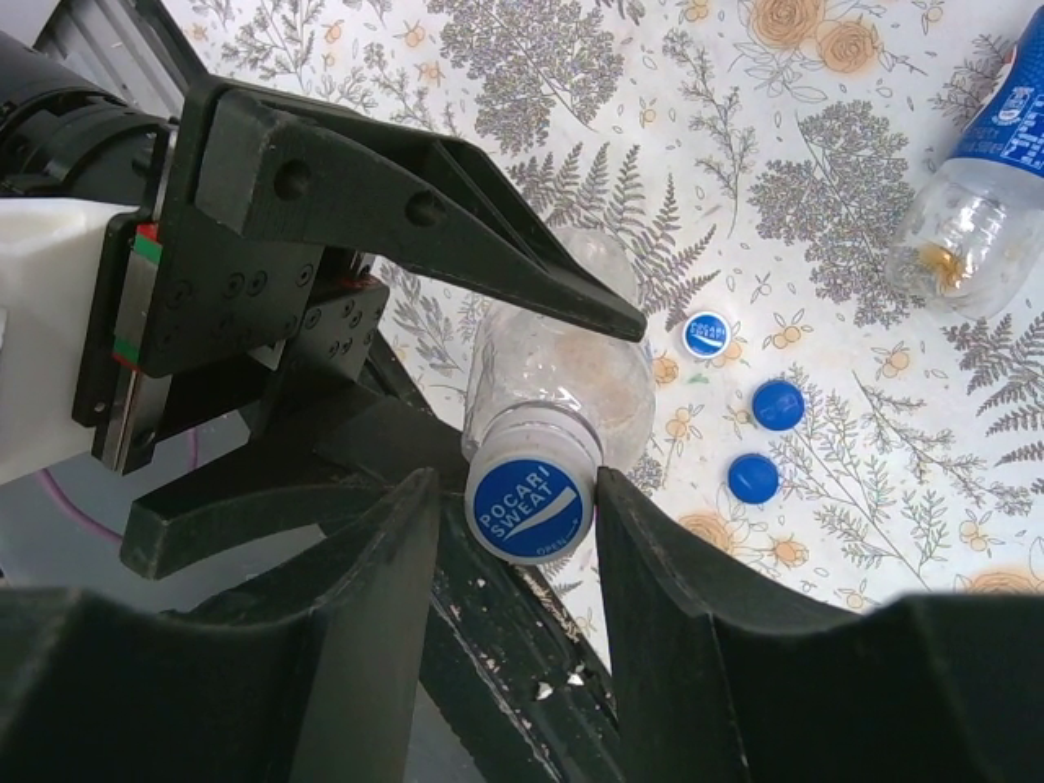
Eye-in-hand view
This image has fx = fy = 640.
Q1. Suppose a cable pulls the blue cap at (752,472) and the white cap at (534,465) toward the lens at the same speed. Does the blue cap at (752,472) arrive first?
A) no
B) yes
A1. A) no

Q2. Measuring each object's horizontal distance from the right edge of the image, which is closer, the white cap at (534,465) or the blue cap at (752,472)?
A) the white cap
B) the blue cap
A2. B) the blue cap

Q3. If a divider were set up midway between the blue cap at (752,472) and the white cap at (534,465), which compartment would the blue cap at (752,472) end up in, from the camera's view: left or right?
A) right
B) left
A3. A) right

